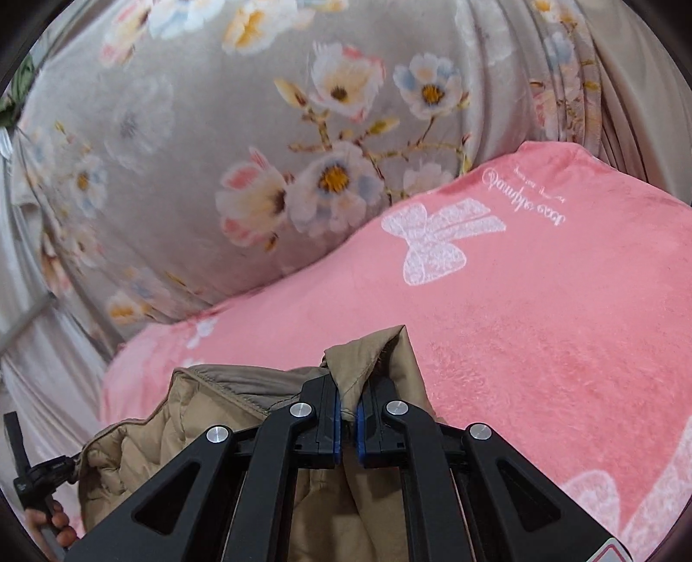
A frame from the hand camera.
Query: Looking at this photo, what's the depth of the grey floral curtain at x=195, y=130?
Result: About 39.2 cm
Query: What's farther from the viewpoint: pixel x=523, y=313 or pixel x=421, y=295?
Result: Pixel x=421, y=295
Query: Of pixel x=444, y=385 and pixel x=255, y=124, is the latter farther from the camera? Reply YES or NO.
Result: YES
Query: Report the depth value at pixel x=454, y=180.
Result: About 57.7 cm
Query: Checking: how far is pixel x=146, y=180 from my camera right now?
Result: About 42.5 cm
Query: Give me the range from the camera to pixel x=393, y=298.
Result: About 39.3 cm
Query: How distant is pixel x=393, y=298 from pixel x=146, y=180?
Result: About 56.5 cm
Query: Between pixel x=255, y=124 and the grey floral curtain at x=195, y=130, how far is it?
Result: About 12.4 cm
